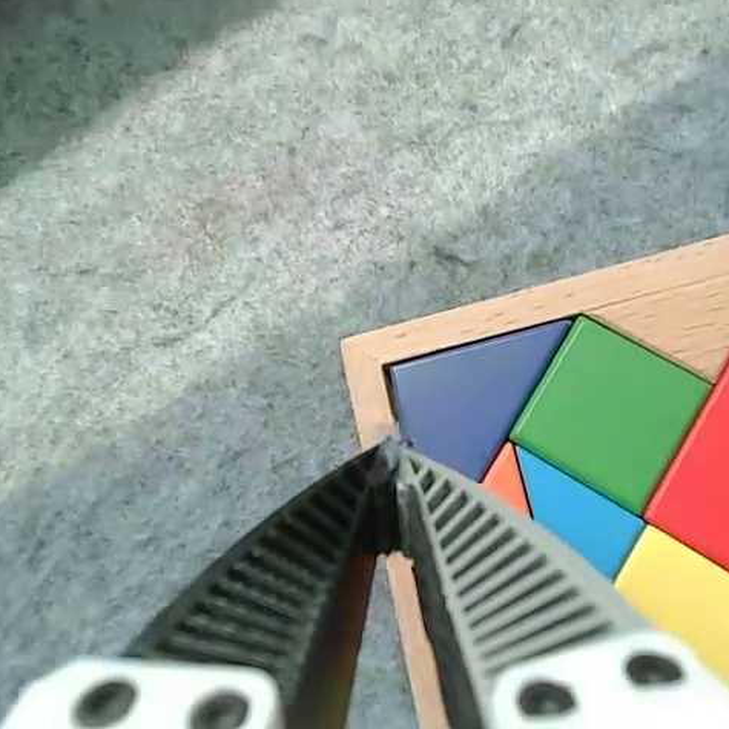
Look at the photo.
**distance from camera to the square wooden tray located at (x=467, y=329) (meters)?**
0.174 m

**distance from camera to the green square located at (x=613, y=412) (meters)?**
0.163 m

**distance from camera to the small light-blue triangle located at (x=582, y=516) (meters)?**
0.161 m

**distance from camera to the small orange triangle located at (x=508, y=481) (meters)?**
0.165 m

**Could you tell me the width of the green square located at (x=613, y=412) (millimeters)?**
34 mm

